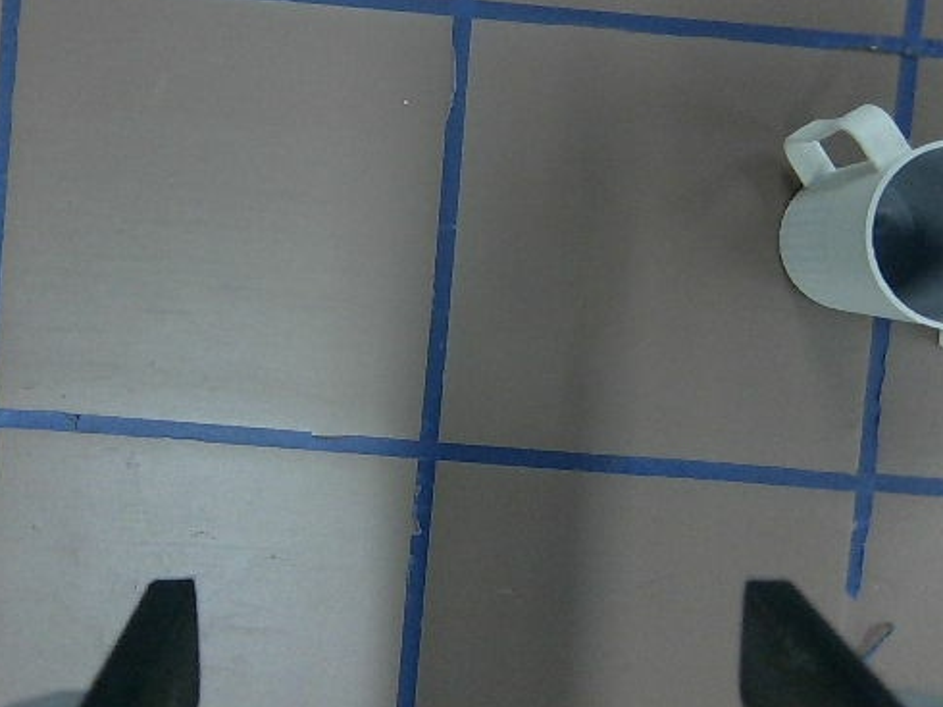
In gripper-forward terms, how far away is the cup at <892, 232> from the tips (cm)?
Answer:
33.3 centimeters
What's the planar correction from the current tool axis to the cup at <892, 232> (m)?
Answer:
0.255 meters right and 0.047 meters up
